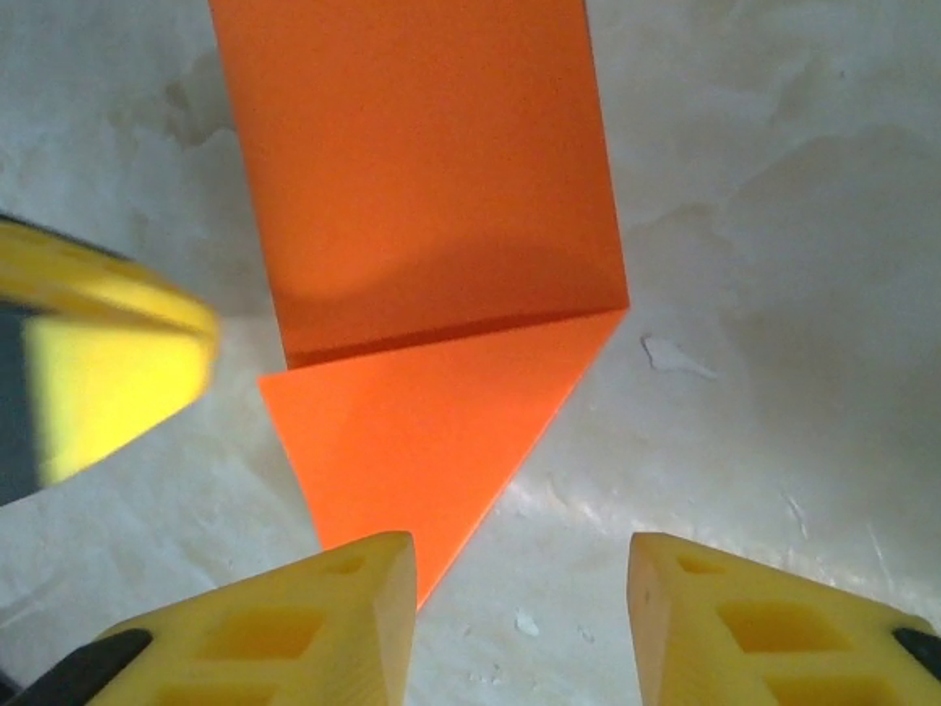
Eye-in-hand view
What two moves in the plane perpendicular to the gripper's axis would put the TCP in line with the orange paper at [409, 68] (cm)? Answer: left 3 cm and up 6 cm
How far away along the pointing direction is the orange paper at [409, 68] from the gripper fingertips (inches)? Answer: 4 in
